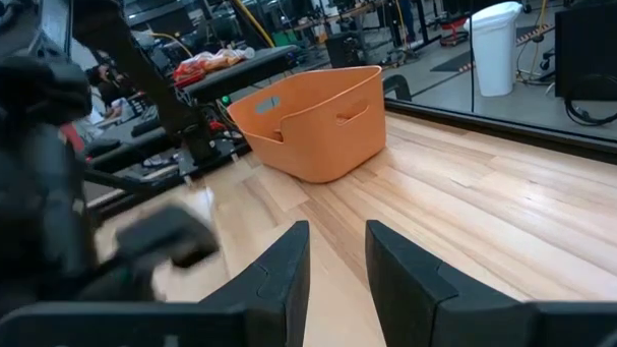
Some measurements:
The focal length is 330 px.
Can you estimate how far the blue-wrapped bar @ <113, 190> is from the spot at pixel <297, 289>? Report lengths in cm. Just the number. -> blue-wrapped bar not found
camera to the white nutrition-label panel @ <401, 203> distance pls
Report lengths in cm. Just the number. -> not found
